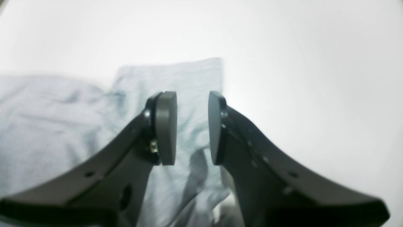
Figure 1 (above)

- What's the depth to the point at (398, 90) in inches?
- ~7.8 inches
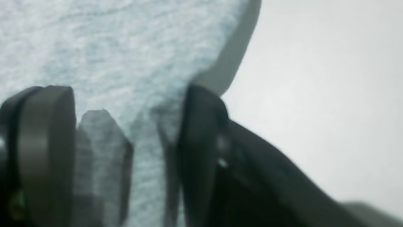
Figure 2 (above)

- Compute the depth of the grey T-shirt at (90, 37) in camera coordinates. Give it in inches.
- ~4.7 inches
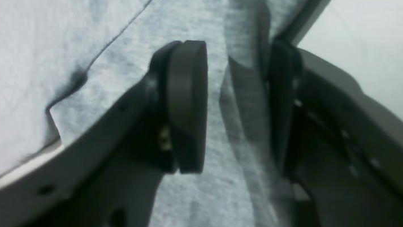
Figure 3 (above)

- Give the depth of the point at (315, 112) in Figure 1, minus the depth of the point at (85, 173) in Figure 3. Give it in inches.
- 5.5 inches
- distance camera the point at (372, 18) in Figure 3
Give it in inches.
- ~3.6 inches
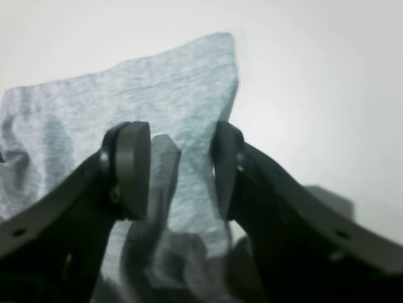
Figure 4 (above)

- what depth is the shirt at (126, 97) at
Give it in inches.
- ~5.2 inches
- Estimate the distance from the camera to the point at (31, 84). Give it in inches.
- ~6.0 inches
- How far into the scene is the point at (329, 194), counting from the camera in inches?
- ~4.0 inches
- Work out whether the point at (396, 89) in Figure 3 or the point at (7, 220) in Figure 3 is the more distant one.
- the point at (396, 89) in Figure 3
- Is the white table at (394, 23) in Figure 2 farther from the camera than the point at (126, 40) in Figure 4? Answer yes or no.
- no
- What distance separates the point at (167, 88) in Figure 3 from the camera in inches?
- ~3.5 inches
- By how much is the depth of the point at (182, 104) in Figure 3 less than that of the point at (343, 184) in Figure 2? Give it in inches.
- 0.8 inches
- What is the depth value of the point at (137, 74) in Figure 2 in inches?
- ~4.4 inches
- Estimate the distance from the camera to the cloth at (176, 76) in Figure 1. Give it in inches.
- ~9.8 inches
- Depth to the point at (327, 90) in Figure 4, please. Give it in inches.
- ~4.0 inches
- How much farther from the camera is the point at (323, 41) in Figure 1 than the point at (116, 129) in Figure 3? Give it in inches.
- 6.1 inches
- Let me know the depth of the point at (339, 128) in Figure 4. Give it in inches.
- ~3.9 inches
